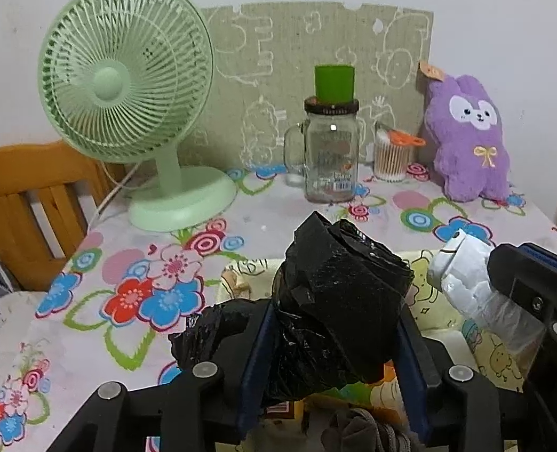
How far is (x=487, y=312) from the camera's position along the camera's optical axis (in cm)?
10.3

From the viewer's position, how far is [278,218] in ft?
1.422

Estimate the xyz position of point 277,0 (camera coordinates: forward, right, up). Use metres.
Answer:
(0.422, -0.015, 0.348)

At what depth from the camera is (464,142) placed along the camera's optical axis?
41.7 cm

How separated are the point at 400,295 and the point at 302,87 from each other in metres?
0.477

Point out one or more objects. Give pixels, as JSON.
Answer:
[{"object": "wooden headboard", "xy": [1, 199]}]

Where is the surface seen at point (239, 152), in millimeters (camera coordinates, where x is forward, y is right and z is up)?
(568, -70, 128)

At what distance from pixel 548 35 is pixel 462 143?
0.353m

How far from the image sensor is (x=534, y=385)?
52 mm

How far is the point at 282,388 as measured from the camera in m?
0.104

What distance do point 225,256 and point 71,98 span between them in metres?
0.259

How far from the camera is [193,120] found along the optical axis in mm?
351

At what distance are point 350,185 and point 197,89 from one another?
23.7 cm

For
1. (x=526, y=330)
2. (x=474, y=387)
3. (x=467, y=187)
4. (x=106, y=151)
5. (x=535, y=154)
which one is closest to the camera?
(x=474, y=387)

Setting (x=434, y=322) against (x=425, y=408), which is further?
(x=434, y=322)

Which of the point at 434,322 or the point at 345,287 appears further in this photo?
the point at 434,322

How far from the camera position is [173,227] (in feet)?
1.409

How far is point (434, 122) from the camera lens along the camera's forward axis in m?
0.450
